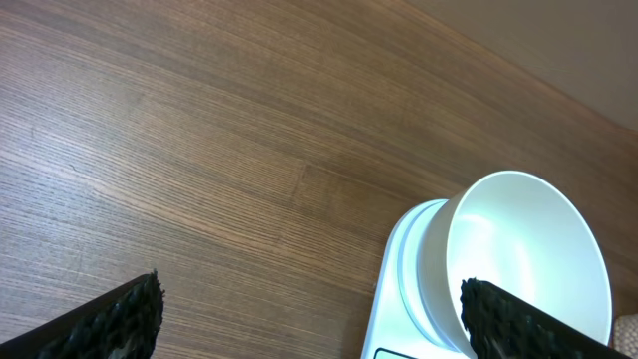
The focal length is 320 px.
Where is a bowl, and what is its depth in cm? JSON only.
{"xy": [523, 260], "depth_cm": 32.3}
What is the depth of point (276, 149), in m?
0.323
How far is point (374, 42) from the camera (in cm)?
40.5
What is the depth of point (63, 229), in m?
0.246
